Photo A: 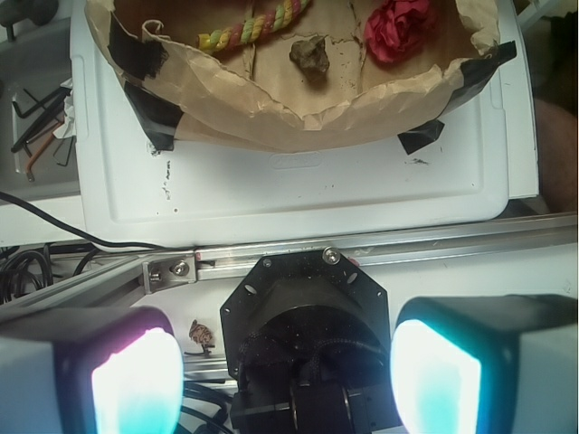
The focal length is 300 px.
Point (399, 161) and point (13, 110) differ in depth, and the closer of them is point (399, 161).
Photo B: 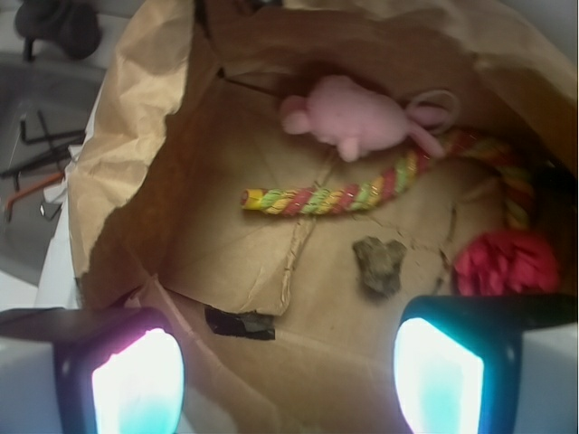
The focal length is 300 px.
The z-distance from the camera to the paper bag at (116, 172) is 0.098 meters.
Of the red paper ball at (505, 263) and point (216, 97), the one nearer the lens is the red paper ball at (505, 263).
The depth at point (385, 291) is 0.186 meters.
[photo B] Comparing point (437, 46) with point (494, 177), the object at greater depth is point (494, 177).
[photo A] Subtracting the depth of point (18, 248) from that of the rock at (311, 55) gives -0.071 meters.
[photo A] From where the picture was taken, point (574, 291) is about 0.296 meters away.
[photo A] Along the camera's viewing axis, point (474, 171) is 0.286 meters out.
